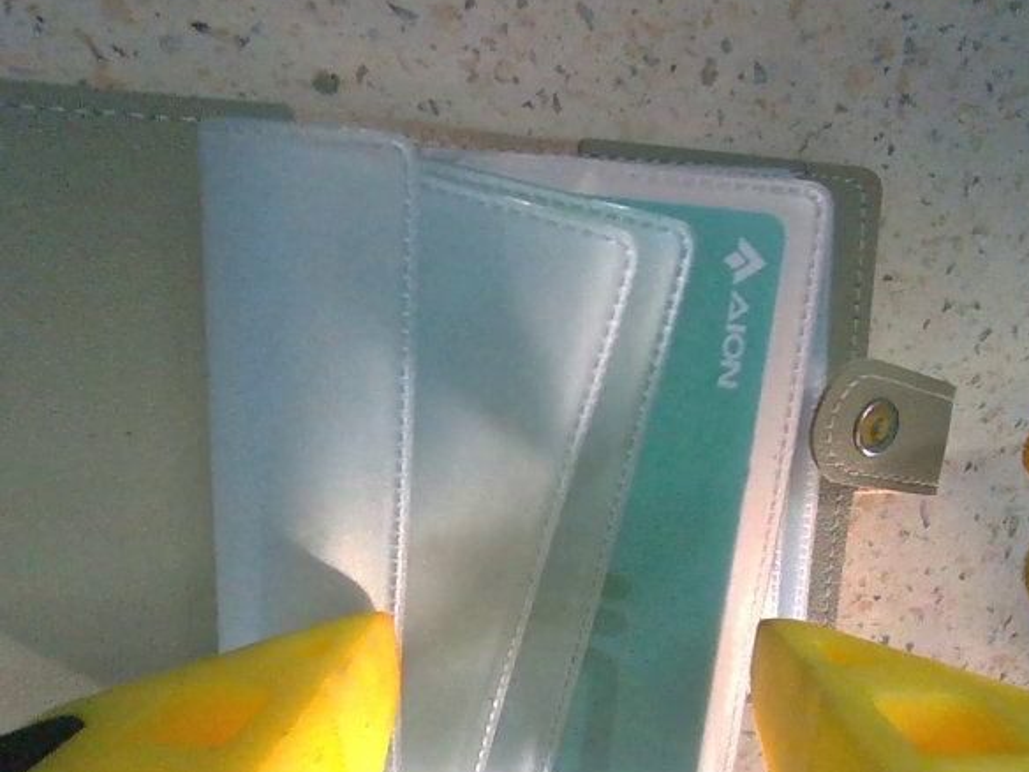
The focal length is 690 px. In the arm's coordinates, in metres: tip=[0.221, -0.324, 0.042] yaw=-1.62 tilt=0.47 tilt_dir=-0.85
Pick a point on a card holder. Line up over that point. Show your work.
Card holder: at (490, 446)
Spot straight below the gripper: (520, 578)
Offset right in the image: about -0.010 m
Offset up in the image: about 0.030 m
Image right, in the arm's axes = (cos(yaw), sin(yaw)) = (cos(-1.62), sin(-1.62)) = (-0.049, -0.999)
Image up, in the arm's axes = (-sin(yaw), cos(yaw)) = (0.999, -0.049)
Move = offset right * image right + offset up * image up = -0.010 * (-0.049, -0.999) + 0.030 * (0.999, -0.049) = (0.030, 0.009) m
New position = tip + move = (0.221, -0.324) + (0.030, 0.009) = (0.251, -0.315) m
Length of the move = sqrt(0.030^2 + 0.009^2) = 0.031 m
Lined up already (within 0.02 m)? 0.031 >= 0.02, so no
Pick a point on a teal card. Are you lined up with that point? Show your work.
Teal card: at (672, 667)
Spot straight below the gripper: (520, 578)
Offset right in the image: about 0.025 m
Offset up in the image: about -0.015 m
Image right, in the arm's axes = (cos(yaw), sin(yaw)) = (cos(-1.62), sin(-1.62)) = (-0.049, -0.999)
Image up, in the arm's axes = (-sin(yaw), cos(yaw)) = (0.999, -0.049)
Move = offset right * image right + offset up * image up = 0.025 * (-0.049, -0.999) + (-0.015) * (0.999, -0.049) = (-0.016, -0.024) m
New position = tip + move = (0.221, -0.324) + (-0.016, -0.024) = (0.205, -0.348) m
Length of the move = sqrt((-0.016)^2 + (-0.024)^2) = 0.029 m
Lined up (within 0.02 m)? 0.029 >= 0.02, so no
